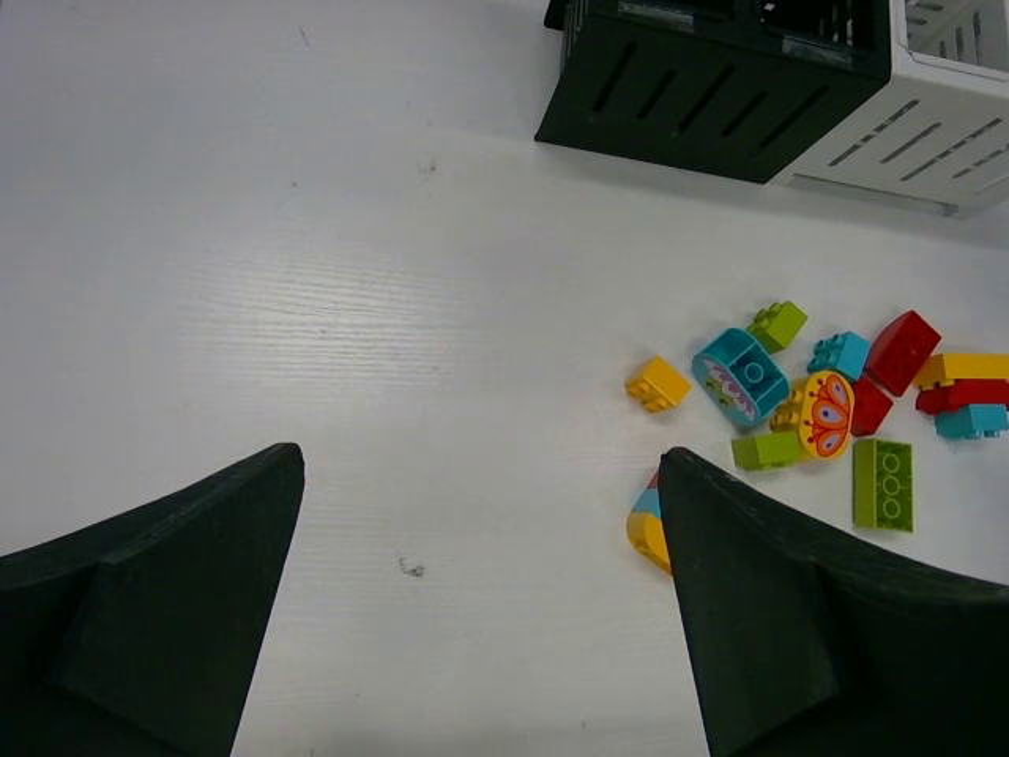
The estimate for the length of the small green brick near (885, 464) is 62 mm.
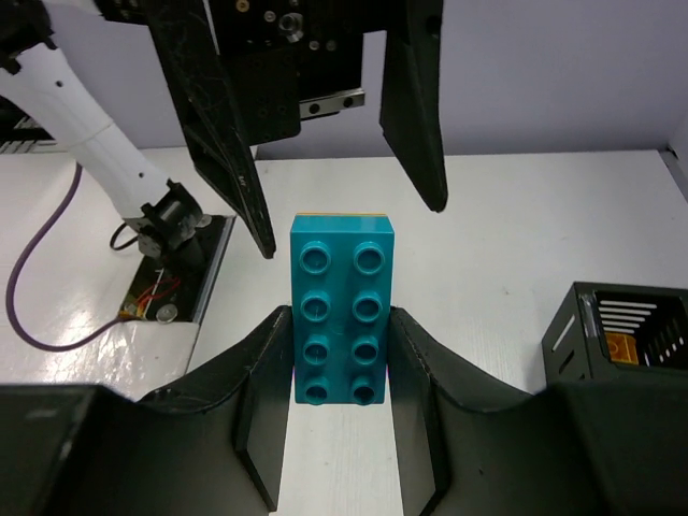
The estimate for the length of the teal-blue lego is 63 mm.
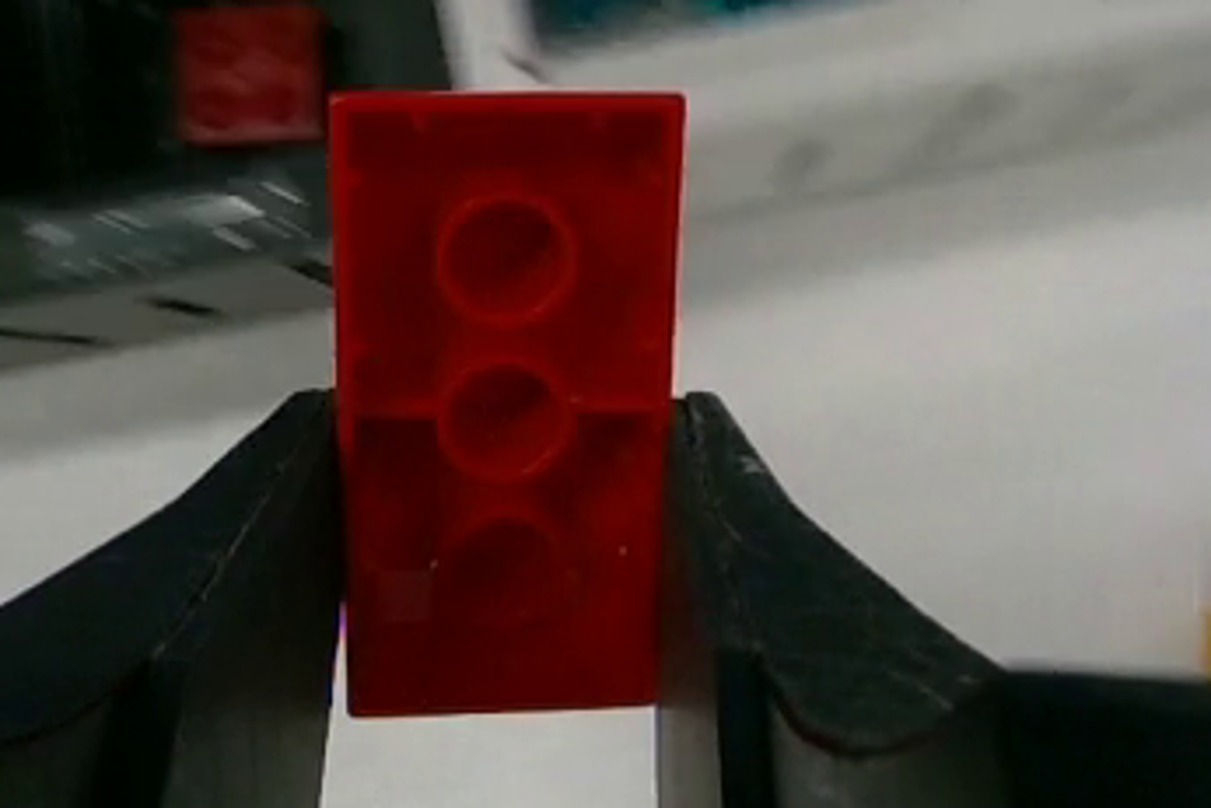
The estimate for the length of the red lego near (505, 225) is 62 mm.
